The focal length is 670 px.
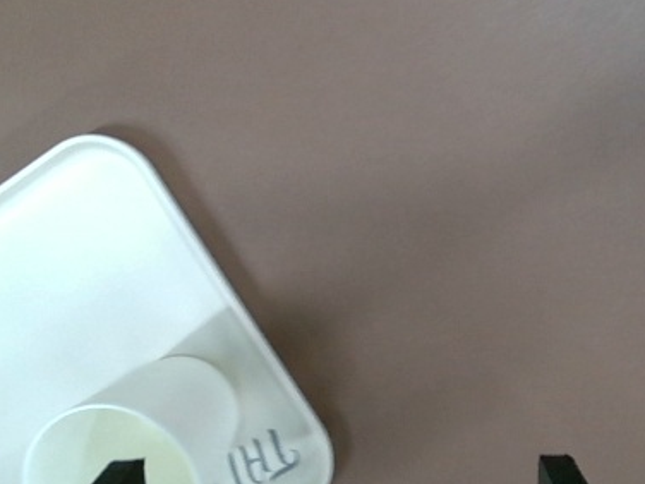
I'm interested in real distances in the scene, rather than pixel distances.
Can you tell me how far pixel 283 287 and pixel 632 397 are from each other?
17.9cm

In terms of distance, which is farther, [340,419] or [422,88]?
[340,419]

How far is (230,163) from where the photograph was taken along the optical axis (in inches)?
12.86

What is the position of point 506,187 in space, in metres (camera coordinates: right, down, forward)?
(0.087, -0.025, 0.304)

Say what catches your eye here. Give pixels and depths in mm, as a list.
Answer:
- tray (23, 294): 356 mm

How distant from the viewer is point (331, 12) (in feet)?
0.998

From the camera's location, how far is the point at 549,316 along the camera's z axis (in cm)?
31.2

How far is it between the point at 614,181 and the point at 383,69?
119mm

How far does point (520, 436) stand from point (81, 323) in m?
0.231

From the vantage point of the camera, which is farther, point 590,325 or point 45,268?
point 45,268

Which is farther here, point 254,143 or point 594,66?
point 254,143

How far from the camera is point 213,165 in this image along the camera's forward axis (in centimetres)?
32.9

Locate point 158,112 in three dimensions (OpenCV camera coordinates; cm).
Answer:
(-7.9, -6.3, 32.8)

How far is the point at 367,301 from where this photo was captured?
1.076ft

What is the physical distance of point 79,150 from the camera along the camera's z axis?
332 millimetres

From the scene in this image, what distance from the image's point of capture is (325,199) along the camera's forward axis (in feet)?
1.056

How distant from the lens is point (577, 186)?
29.8 centimetres

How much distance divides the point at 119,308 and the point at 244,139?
0.354 feet
